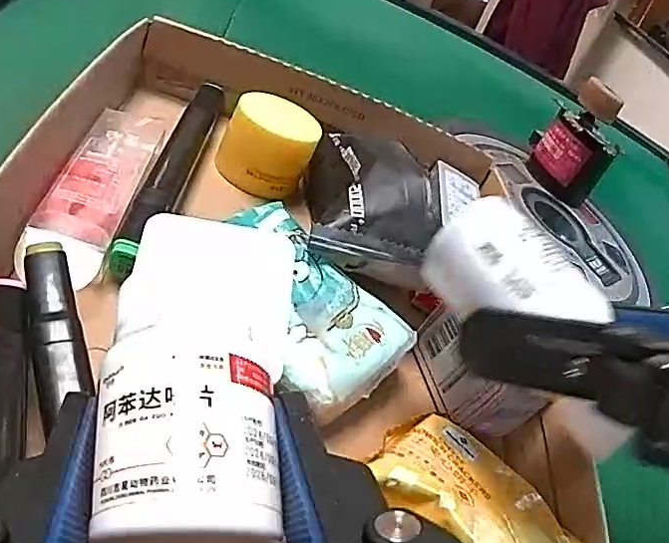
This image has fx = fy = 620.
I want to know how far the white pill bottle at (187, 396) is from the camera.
9.8 centimeters
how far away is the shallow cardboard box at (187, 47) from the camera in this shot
27.9 centimeters
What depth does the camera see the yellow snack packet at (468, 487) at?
15.3 centimeters
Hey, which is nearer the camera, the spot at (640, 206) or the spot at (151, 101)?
the spot at (151, 101)
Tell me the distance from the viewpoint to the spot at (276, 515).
9.4 centimeters
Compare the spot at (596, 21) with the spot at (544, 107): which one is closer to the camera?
the spot at (544, 107)
